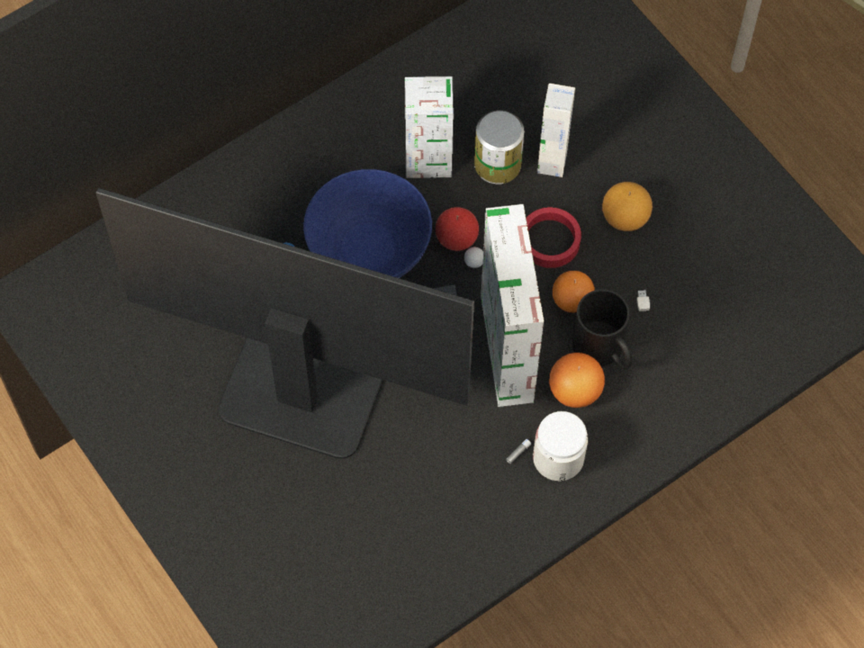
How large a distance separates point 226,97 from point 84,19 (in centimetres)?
43.1

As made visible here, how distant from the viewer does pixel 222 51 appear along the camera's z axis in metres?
3.081

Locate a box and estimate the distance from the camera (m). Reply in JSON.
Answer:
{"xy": [428, 126], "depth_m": 3.045}

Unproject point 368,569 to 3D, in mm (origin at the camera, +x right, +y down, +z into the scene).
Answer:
(-92, 355, 2903)

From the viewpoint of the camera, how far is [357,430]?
9.797 ft

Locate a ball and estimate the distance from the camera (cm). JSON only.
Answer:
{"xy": [473, 257], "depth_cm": 309.0}

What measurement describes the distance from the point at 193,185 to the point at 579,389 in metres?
0.710

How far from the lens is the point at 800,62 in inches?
165.01

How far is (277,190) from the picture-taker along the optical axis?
317.5cm

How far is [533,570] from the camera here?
2.903 meters

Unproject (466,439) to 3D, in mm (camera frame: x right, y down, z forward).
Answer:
(52, 173, 2991)

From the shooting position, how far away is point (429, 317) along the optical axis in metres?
2.635

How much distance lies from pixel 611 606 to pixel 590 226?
2.810 ft

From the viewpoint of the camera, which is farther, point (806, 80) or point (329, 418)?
point (806, 80)

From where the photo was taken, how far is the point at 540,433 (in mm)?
2890

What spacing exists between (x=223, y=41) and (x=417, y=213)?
39.6 cm

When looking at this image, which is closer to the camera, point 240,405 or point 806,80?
point 240,405

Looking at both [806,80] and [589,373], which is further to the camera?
[806,80]

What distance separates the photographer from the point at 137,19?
113.19 inches
